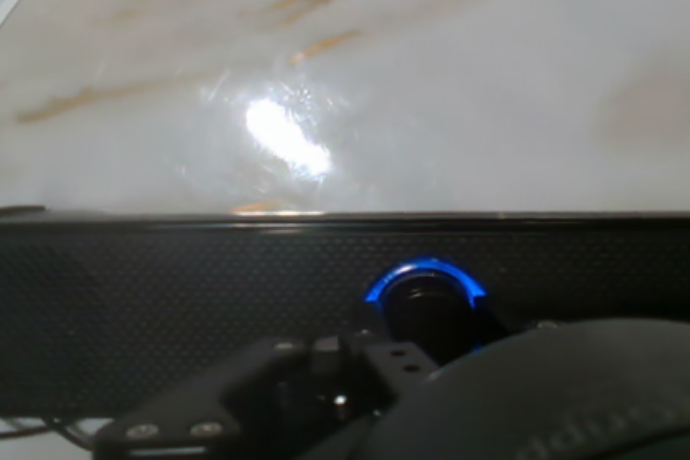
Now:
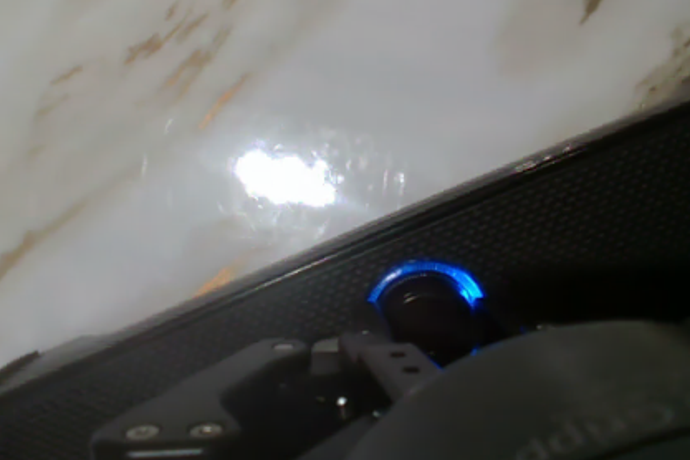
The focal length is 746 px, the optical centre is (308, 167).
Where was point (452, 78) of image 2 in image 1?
[547, 119]
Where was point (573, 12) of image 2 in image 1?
[689, 108]
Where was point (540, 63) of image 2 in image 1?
[636, 141]
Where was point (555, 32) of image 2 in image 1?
[663, 118]
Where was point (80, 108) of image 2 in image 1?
out of view
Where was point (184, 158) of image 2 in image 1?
[262, 82]
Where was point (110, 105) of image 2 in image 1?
[214, 1]
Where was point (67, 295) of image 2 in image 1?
[99, 161]
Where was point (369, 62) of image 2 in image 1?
[476, 69]
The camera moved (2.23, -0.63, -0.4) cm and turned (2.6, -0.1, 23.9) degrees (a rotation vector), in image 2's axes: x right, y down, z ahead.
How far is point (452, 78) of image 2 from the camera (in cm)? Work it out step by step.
Match in image 1: (547, 119)
Lens distortion: small
Corrected for the turn = (547, 119) rotated by (-2.6, 0.1, -23.9) degrees = (514, 59)
Disparity in x = 514 - 452 = 62 px
Pixels from centre = 514 - 308 = 206 px
Depth = (focal length · move right - pixels from centre · move ahead) / disparity = (746 · 2.23 - 206 · (-0.4)) / 62 = (1663.58 - (-82.4)) / 62 = 1745.98 / 62 = 28.2 cm
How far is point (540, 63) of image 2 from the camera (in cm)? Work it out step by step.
Match in image 1: (636, 141)
Lens distortion: small
Corrected for the turn = (636, 141) rotated by (-2.6, 0.1, -23.9) degrees = (604, 43)
Disparity in x = 604 - 540 = 64 px
Pixels from centre = 604 - 308 = 296 px
Depth = (focal length · move right - pixels from centre · move ahead) / disparity = (746 · 2.23 - 296 · (-0.4)) / 64 = (1663.58 - (-118.4)) / 64 = 1781.98 / 64 = 27.8 cm
